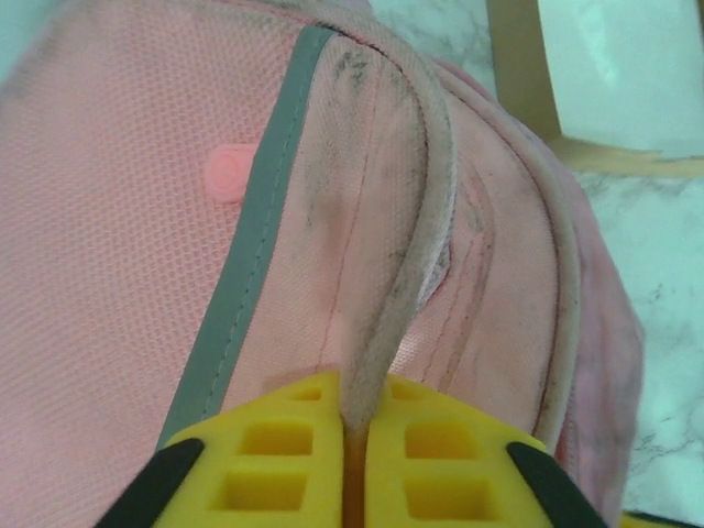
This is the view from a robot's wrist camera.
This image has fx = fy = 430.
[INFO] the spot at (492, 62) distance from lens: 33.6 centimetres
[INFO] range the spot at (109, 218) to the spot at (492, 62): 31.4 centimetres
[INFO] spatial distance the spot at (432, 25) to the spot at (448, 47): 2.0 centimetres
[INFO] the spot at (448, 47)/the spot at (109, 218) farther from lens: the spot at (448, 47)
[INFO] depth of the spot at (603, 26): 34.0 centimetres
